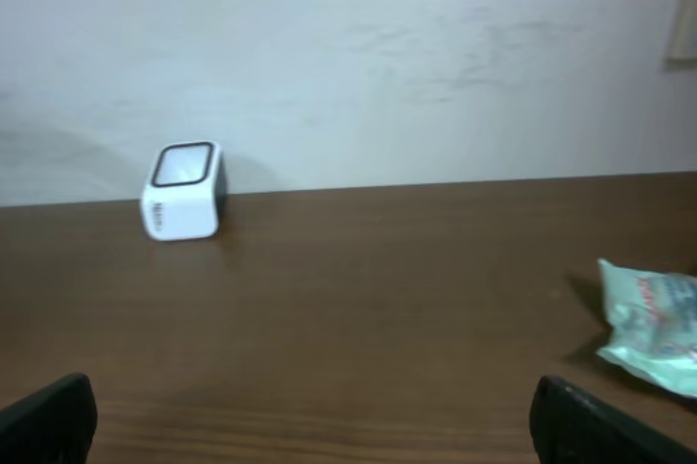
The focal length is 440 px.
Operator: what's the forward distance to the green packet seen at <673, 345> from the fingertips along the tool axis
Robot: Approximately 14.8 centimetres.
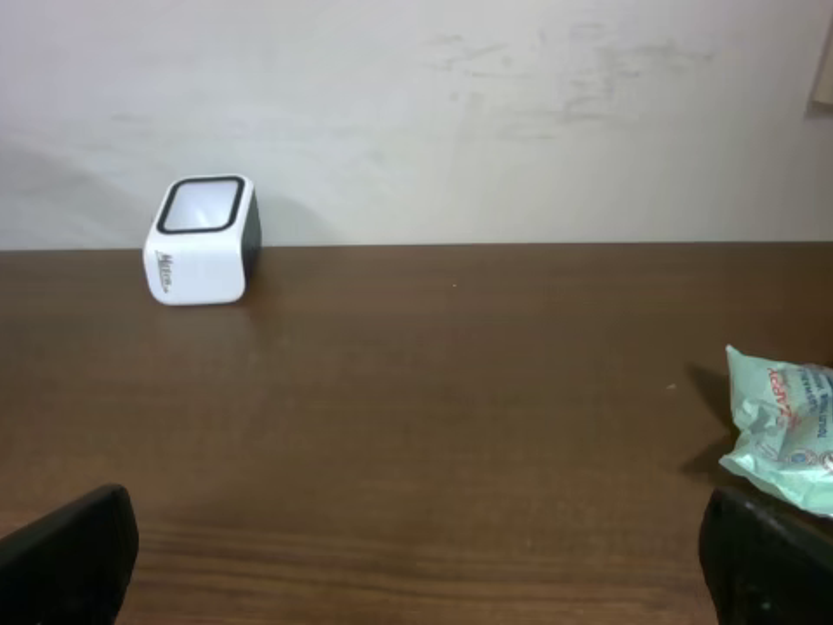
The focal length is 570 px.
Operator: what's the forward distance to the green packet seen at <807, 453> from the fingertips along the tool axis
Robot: Approximately 16.0 centimetres.
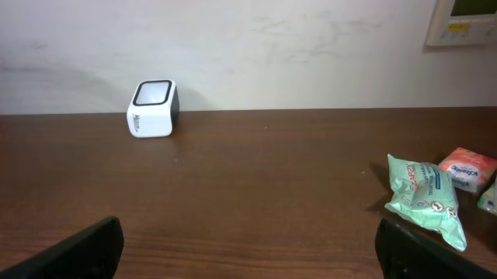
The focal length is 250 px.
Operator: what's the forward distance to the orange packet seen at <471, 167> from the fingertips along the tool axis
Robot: Approximately 23.0 centimetres.
